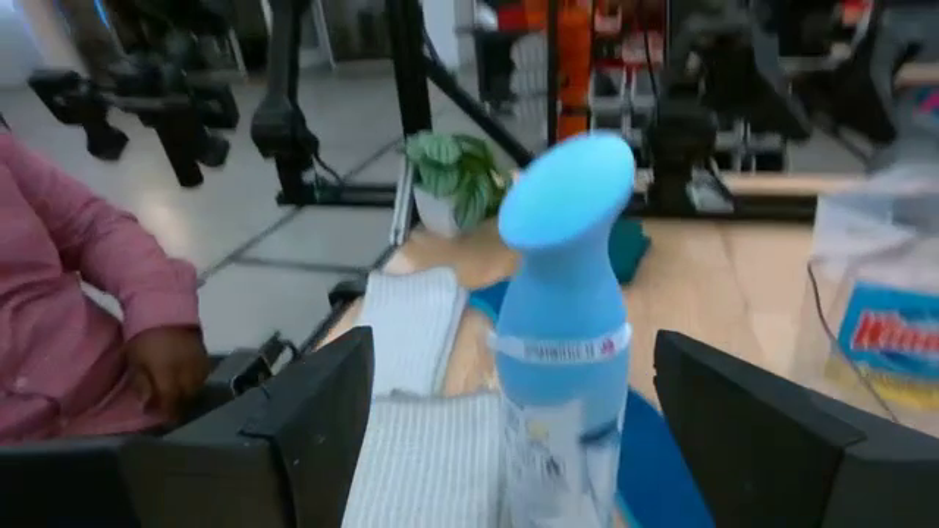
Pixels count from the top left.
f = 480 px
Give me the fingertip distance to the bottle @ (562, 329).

The gap between the jaw tips and the bottle @ (562, 329) is about 77mm.

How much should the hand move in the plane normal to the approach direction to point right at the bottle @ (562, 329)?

In the gripper's frame, pointing the fingers straight at the bottle @ (562, 329) calls for a shift of 24mm right and 31mm down.

